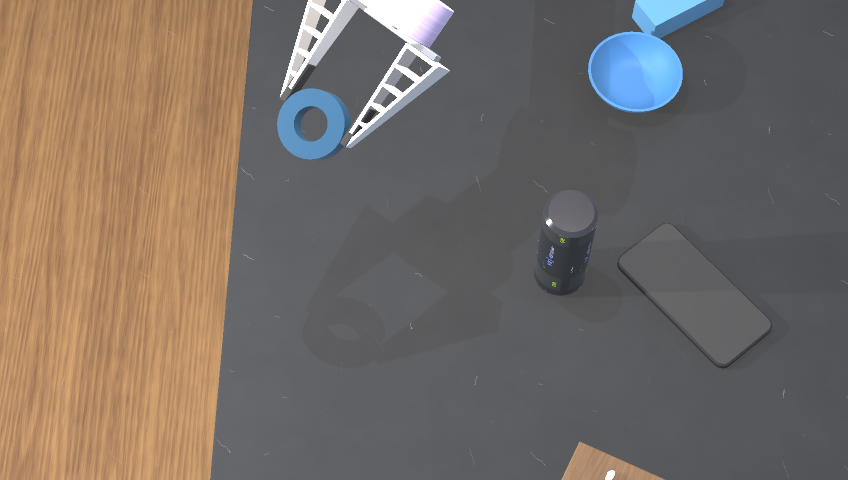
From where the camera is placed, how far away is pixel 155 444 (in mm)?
2633

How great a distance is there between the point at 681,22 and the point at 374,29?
33.7 cm

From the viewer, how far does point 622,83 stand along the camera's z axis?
2195 millimetres

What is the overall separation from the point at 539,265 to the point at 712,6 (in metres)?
0.399

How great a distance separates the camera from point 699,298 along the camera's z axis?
2070mm

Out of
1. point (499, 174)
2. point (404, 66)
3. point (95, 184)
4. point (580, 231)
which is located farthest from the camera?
point (95, 184)

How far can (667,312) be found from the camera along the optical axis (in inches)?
81.17

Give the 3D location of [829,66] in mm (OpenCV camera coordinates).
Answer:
(444, -190, 2219)

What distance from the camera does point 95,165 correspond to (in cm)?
282.7

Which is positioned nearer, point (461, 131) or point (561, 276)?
point (561, 276)

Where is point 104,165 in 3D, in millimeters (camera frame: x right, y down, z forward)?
(-446, -104, 2827)

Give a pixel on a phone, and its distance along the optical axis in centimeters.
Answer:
[694,295], 207.2 centimeters

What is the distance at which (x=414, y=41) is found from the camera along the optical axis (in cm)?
179.0

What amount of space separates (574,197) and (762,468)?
1.067 feet

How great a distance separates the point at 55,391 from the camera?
2664 millimetres

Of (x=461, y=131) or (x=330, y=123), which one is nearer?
(x=330, y=123)

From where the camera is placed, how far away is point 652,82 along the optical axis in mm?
2197

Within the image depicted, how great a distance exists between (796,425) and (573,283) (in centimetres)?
26.3
